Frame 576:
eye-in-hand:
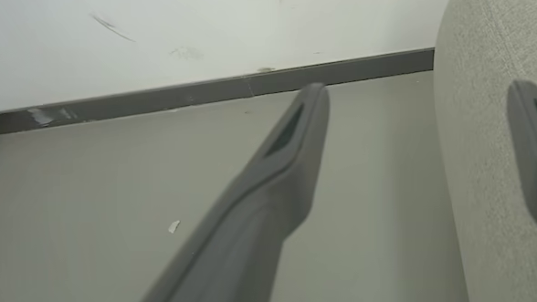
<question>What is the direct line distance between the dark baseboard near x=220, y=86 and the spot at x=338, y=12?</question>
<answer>24.1 centimetres</answer>
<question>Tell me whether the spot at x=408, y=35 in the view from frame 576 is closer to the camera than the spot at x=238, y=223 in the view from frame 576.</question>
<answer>no</answer>
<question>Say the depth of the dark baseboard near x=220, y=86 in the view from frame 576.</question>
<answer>77.9 centimetres</answer>
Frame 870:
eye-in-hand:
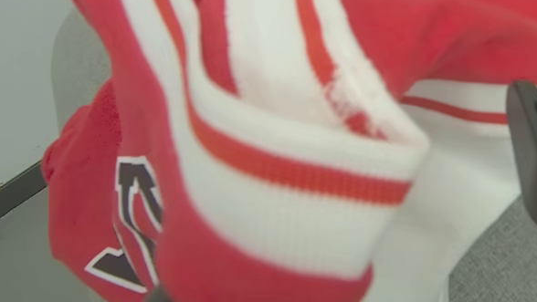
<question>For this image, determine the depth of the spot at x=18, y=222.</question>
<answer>75.0 centimetres</answer>
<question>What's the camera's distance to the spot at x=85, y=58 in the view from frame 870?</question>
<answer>34.0 centimetres</answer>
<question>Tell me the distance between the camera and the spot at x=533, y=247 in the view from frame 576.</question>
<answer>18.3 centimetres</answer>
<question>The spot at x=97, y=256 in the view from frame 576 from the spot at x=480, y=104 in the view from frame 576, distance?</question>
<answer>55.9 centimetres</answer>
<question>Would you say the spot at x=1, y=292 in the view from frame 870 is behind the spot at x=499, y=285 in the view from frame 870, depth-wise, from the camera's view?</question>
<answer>yes</answer>
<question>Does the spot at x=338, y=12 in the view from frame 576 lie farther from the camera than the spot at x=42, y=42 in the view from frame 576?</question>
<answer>no</answer>
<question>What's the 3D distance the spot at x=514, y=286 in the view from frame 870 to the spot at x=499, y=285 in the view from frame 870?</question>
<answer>0.5 centimetres</answer>
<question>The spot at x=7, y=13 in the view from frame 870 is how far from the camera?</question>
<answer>63.8 centimetres</answer>
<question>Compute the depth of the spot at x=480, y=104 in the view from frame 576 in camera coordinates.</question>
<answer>24.8 centimetres</answer>
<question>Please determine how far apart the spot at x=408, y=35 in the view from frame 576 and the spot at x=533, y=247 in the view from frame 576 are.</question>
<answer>52.3 centimetres</answer>
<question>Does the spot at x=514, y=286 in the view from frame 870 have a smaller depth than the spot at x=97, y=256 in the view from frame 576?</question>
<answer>yes</answer>
